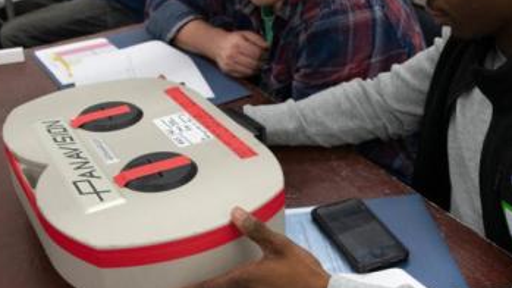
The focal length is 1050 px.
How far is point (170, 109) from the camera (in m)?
1.509
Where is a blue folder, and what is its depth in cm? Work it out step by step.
Location: (204, 66)
Endpoints: (38, 62), (248, 91)
Size in the image = √((248 − 38)² + (91 − 62)²) = 212 px
True size ≈ 38.3 cm
Depth = focal length × true size / size in the image = 1050 × 38.3 / 212 = 189.7 cm
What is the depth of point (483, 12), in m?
1.375
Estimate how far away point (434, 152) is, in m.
1.613
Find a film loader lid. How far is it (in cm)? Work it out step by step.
Location: (138, 185)
Endpoints: (6, 153), (282, 218)
Size in the image = √((282 − 6)² + (218 − 153)²) = 284 px
True size ≈ 36.0 cm
Depth = focal length × true size / size in the image = 1050 × 36.0 / 284 = 133.1 cm
